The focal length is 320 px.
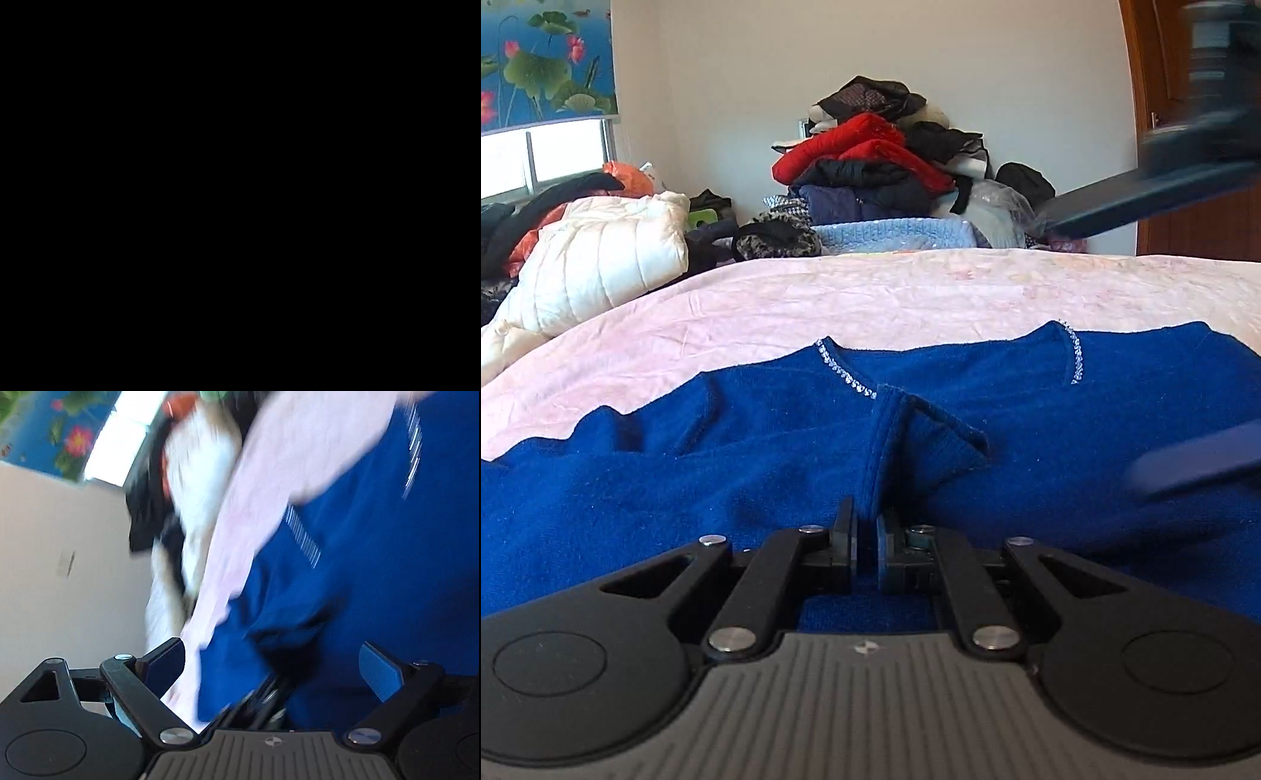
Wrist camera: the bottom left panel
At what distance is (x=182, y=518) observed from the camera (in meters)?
0.864

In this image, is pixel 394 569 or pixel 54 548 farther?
pixel 54 548

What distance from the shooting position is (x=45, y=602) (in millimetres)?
1903

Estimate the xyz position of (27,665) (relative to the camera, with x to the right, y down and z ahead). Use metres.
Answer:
(-1.506, 0.580, 1.855)

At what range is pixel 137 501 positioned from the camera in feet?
3.707

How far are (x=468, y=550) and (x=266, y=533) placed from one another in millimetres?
303

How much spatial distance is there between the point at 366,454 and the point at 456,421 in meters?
0.101

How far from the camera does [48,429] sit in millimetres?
1829

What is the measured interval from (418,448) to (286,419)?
0.342 m

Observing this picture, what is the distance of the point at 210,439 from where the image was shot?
26.19 inches

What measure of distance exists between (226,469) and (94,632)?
1746 mm

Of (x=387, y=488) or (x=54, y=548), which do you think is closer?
(x=387, y=488)

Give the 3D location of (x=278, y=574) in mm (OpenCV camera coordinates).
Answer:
(41, -11, 337)

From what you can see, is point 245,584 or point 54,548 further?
point 54,548

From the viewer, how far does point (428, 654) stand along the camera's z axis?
0.463ft

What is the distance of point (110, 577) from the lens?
2.051 meters

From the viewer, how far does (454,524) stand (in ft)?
0.450

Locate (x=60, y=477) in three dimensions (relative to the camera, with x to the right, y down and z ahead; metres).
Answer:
(-1.268, -0.725, 1.894)

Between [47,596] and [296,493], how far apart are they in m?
2.081

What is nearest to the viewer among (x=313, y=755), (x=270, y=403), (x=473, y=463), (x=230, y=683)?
(x=313, y=755)

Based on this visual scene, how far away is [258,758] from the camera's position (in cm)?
5.2

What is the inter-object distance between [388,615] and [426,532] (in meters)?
0.053

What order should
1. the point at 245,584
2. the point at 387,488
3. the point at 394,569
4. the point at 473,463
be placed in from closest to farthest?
1. the point at 473,463
2. the point at 394,569
3. the point at 387,488
4. the point at 245,584
